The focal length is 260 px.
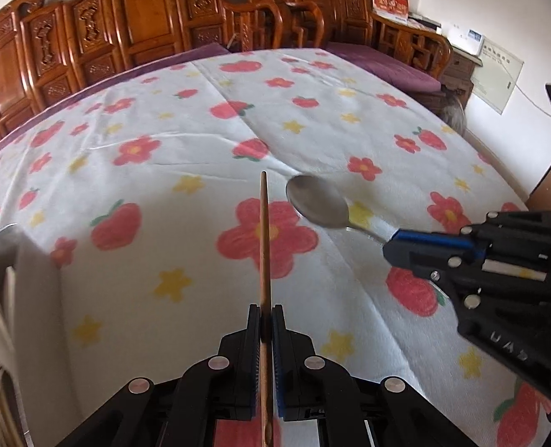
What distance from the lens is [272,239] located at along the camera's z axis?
18.2 centimetres

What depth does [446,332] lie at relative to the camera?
0.460 ft

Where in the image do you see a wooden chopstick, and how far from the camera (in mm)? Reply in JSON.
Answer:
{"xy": [264, 241], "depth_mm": 151}

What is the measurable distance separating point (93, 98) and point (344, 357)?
1.869ft

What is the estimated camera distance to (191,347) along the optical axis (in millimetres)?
132

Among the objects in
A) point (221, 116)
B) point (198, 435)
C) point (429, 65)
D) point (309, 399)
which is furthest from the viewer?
point (429, 65)

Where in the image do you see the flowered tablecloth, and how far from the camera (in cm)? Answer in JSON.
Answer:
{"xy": [166, 283], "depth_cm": 15.7}

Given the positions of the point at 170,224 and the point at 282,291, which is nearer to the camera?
the point at 282,291

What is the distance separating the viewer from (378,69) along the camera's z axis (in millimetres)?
729

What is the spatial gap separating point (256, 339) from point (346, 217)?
103 millimetres

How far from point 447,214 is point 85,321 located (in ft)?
1.039

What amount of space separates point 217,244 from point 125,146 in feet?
0.612

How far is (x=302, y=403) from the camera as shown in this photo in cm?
6.2

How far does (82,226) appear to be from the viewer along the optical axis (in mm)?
182

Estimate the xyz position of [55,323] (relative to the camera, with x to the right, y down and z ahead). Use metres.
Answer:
(-0.153, 0.065, 0.120)

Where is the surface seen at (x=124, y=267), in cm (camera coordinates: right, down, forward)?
(-10.9, 3.0, 16.2)

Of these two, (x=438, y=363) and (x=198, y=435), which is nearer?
(x=198, y=435)

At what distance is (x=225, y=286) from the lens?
0.158 m

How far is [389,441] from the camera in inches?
1.78
